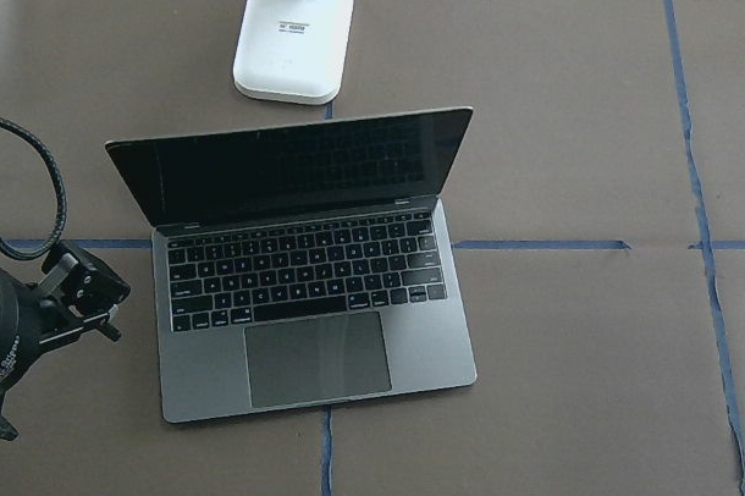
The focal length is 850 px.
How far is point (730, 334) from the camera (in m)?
0.861
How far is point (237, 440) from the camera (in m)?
0.822
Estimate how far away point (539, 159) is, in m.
0.939
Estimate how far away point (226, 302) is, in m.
0.862
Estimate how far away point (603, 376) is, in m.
0.852
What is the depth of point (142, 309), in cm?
87.1
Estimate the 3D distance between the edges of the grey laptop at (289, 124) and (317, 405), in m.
0.306
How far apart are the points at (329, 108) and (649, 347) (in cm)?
43.2
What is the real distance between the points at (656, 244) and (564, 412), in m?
0.216
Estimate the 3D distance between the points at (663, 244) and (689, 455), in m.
0.225
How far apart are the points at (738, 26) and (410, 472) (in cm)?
66.4
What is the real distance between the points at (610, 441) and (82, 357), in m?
0.526
